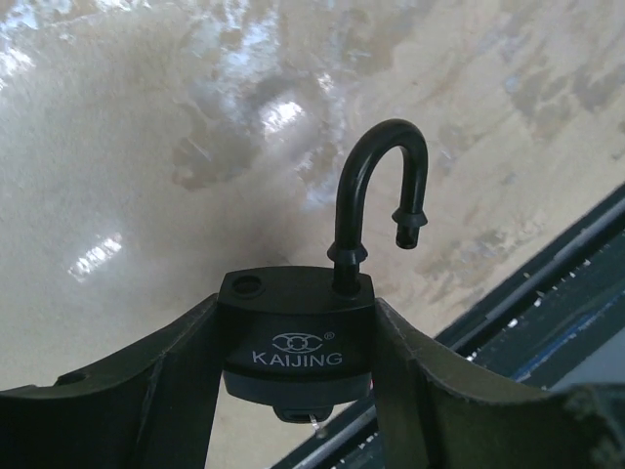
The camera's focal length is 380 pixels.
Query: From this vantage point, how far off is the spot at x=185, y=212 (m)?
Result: ~0.159 m
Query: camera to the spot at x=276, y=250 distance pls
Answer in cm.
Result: ~18.3 cm
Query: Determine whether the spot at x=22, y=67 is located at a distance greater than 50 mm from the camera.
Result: yes
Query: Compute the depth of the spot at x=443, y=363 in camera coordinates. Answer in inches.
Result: ~3.2 in
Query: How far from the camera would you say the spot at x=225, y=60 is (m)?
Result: ~0.140 m
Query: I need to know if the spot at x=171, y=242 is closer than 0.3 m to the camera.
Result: yes
